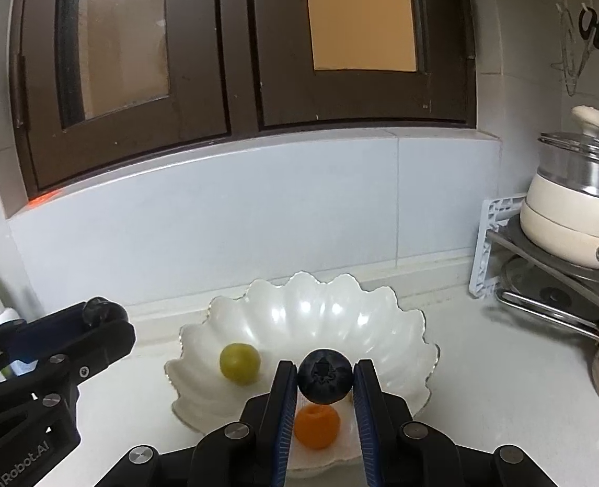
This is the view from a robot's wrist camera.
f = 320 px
1. Camera distance of pixel <447, 71> in centimetres? Answer in a sentence.
Seen from the camera, pixel <447, 71> lies at a depth of 43 cm.
2. Work out how far pixel <458, 82> is from the camera's viewpoint. Measure in centimetres. Answer in a sentence.
Pixel <458, 82> lies at roughly 44 cm from the camera.
3. Depth to pixel <329, 420>, please. Measure in centimetres. Answer in a sentence.
The distance from the camera to pixel <329, 420> comes out to 26 cm.
4. Say whether pixel <198, 281> is located less than 20 cm from the camera that shot this.
no
5. How far is pixel <540, 295> away from pixel <483, 212> in centimetres? Answer in a sentence.
Between pixel <540, 295> and pixel <483, 212>, the distance is 17 cm.
